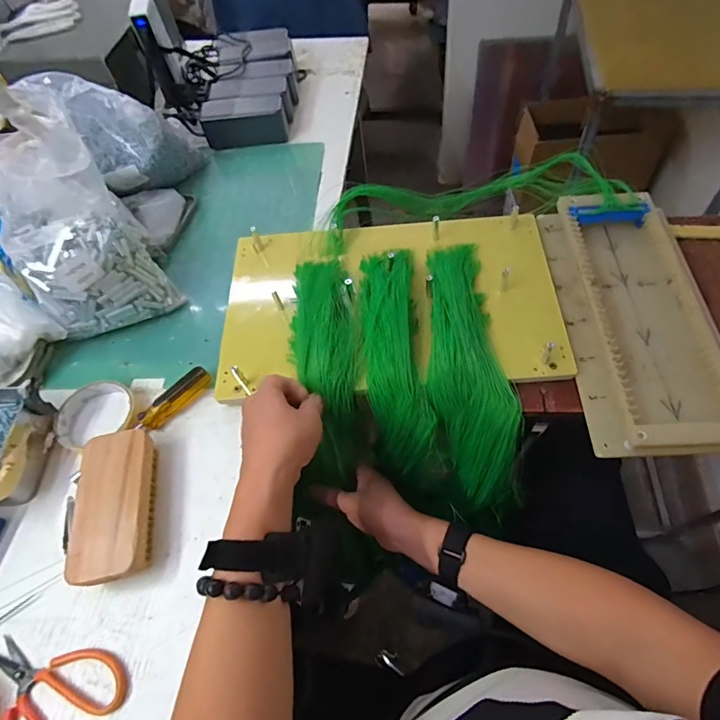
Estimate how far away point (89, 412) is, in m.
0.466
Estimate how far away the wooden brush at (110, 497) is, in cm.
41.6
